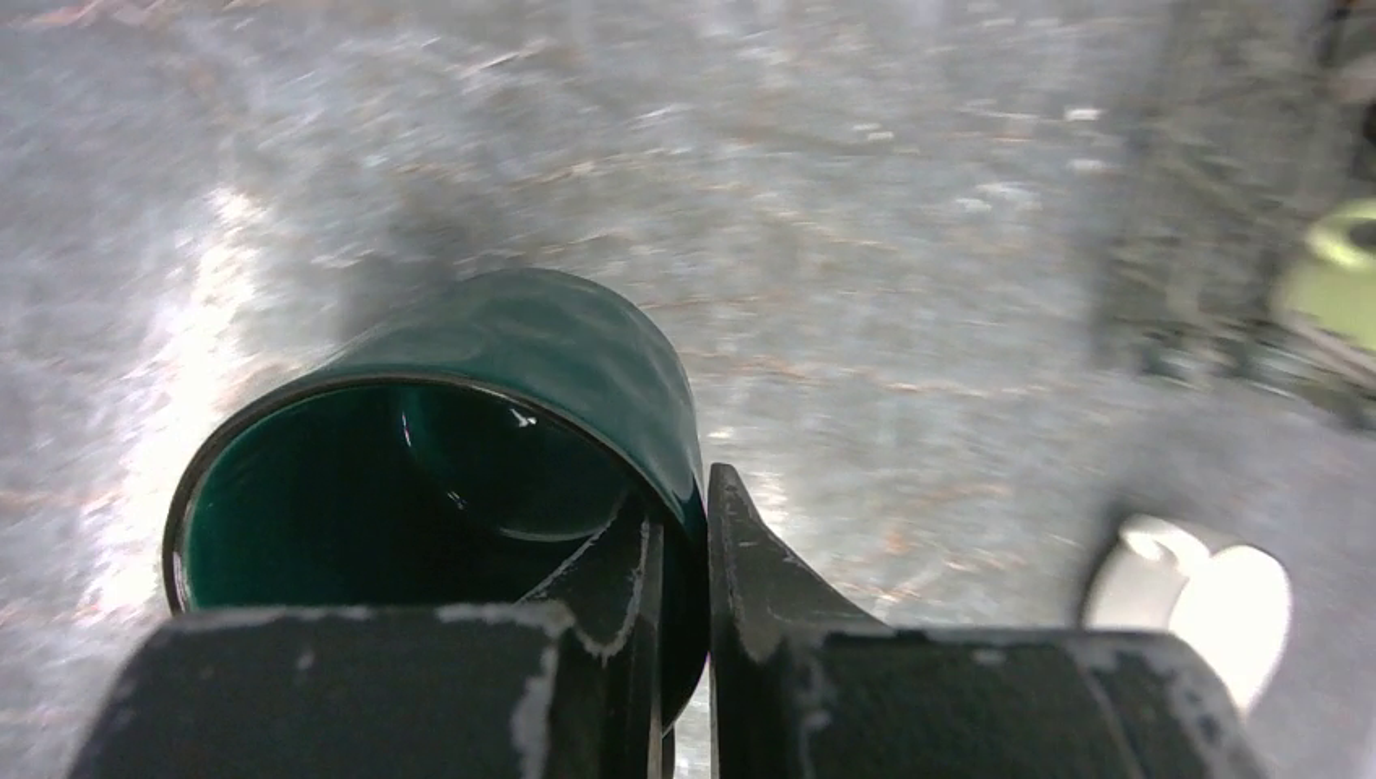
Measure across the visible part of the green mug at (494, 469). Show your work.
Real size ~ 7.2 cm
Opposite edges: (238, 412), (705, 517)
Size in pixels = sqrt((705 - 238)**2 + (517 - 412)**2) = 479 px
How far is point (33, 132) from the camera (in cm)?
16.8
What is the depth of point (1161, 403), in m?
0.387
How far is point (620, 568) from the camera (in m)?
0.089
